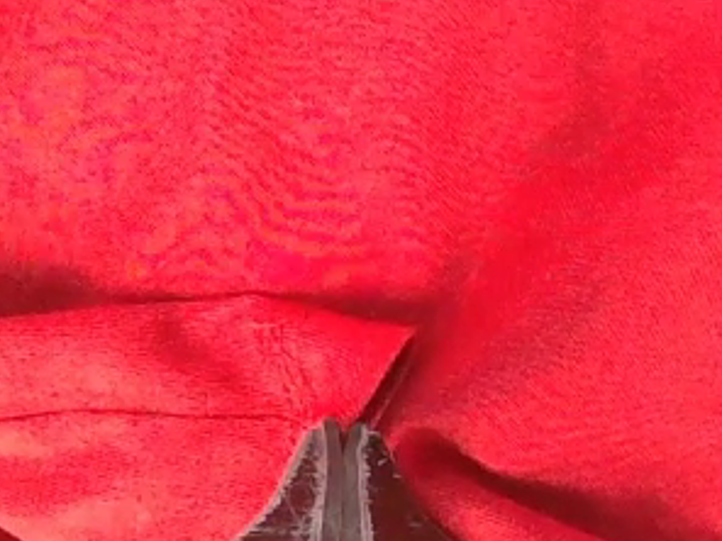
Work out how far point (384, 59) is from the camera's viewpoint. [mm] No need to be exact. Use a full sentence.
The distance from the camera to point (384, 59) is 142 mm.
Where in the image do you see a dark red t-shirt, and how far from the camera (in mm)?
(362, 52), 142 mm
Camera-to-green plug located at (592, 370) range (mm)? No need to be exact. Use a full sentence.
There isn't a green plug in this view.
